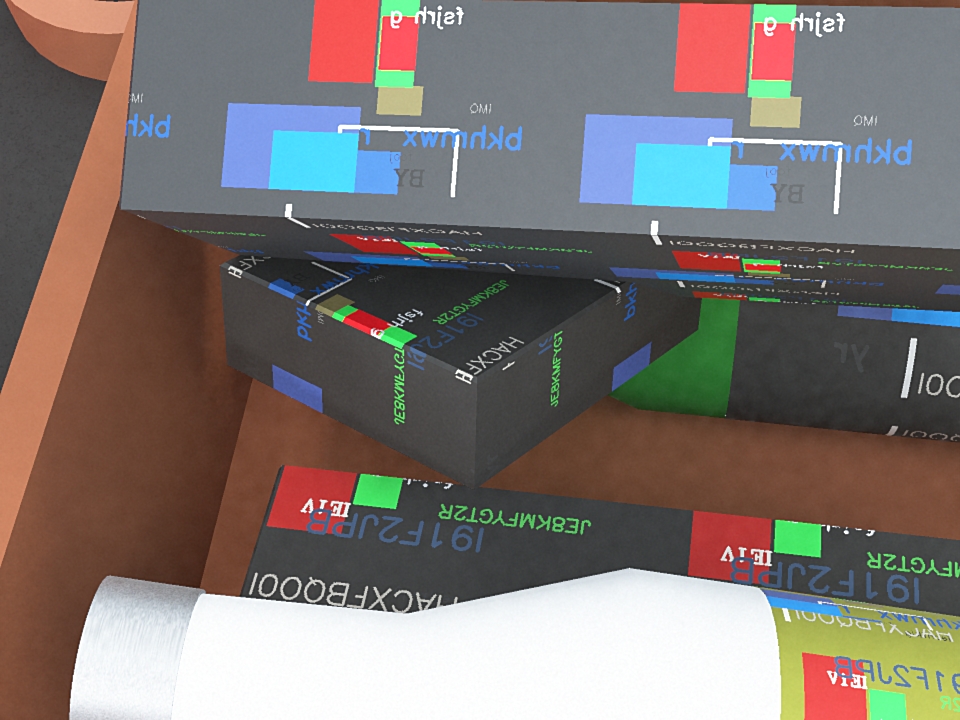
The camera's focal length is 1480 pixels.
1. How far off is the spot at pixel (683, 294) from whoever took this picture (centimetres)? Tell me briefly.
From the lens, the spot at pixel (683, 294) is about 33.4 cm away.
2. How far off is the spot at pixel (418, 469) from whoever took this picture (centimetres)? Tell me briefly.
From the lens, the spot at pixel (418, 469) is about 41.0 cm away.
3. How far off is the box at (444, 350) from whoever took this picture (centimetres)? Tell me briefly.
From the lens, the box at (444, 350) is about 29.1 cm away.
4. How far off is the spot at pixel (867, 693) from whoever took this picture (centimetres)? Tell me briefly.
From the lens, the spot at pixel (867, 693) is about 24.3 cm away.
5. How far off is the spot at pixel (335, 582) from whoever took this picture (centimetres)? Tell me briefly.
From the lens, the spot at pixel (335, 582) is about 32.8 cm away.
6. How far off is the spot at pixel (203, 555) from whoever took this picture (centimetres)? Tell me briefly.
From the lens, the spot at pixel (203, 555) is about 39.8 cm away.
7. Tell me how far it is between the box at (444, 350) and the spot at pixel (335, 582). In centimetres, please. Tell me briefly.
The box at (444, 350) and the spot at pixel (335, 582) sit about 6.8 cm from each other.
